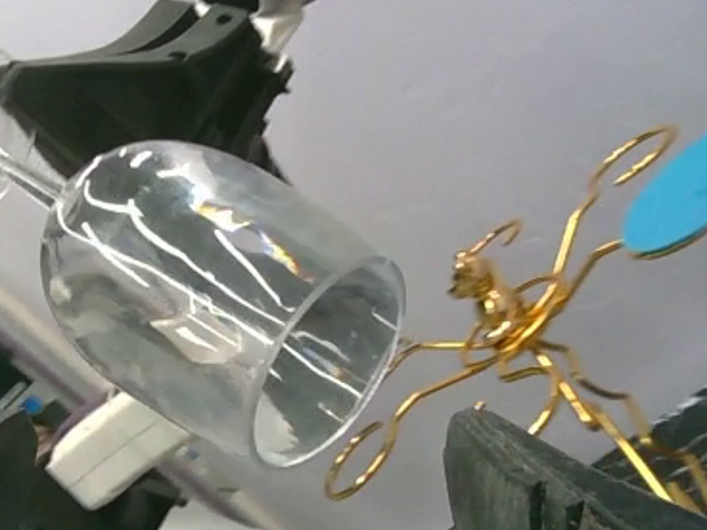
depth of pixel x=587, y=307
A: 62.2 inches
B: 14.9 inches
C: 30.5 inches
D: 127.1 inches
Answer: C: 30.5 inches
Report the depth value at pixel x=69, y=450.
A: 42.8 inches
B: 19.9 inches
C: 92.1 inches
Answer: B: 19.9 inches
Pixel x=192, y=504 farther than pixel x=23, y=486 by?
A: 8.7 inches
B: 17.4 inches
Answer: B: 17.4 inches
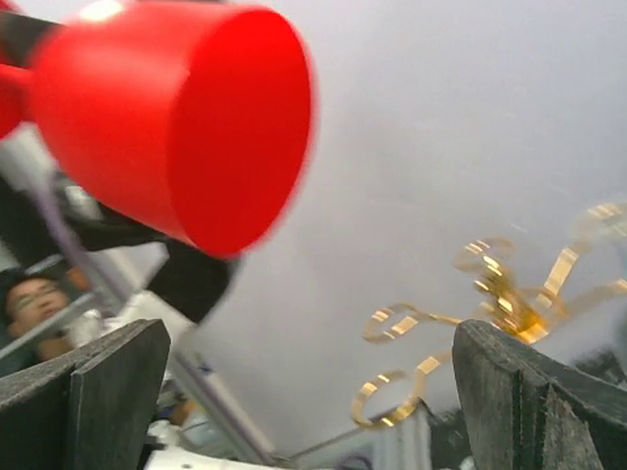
depth of pixel x=128, y=416
A: 4.7 inches
B: 1.5 inches
C: 0.8 inches
D: 2.6 inches
Answer: A: 4.7 inches
Report the depth value at pixel x=214, y=436.
A: 72.9 inches
B: 35.6 inches
Answer: B: 35.6 inches
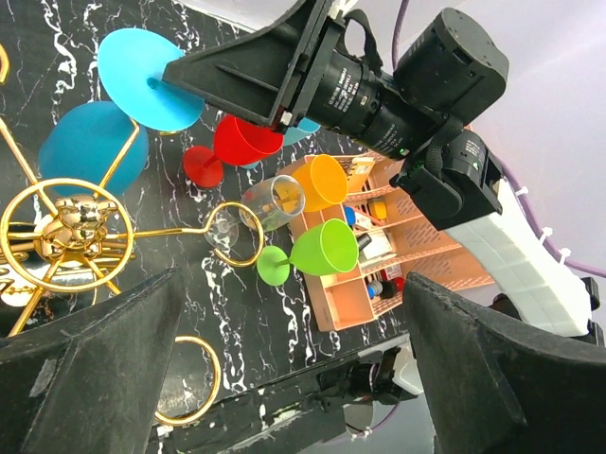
depth of pixel x=101, y=437
A: 1.5 inches
B: 5.2 inches
C: 2.3 inches
D: 3.5 inches
Answer: D: 3.5 inches
Report the depth value at pixel x=479, y=403.
A: 7.2 inches
B: 3.4 inches
C: 1.6 inches
D: 15.5 inches
Answer: B: 3.4 inches
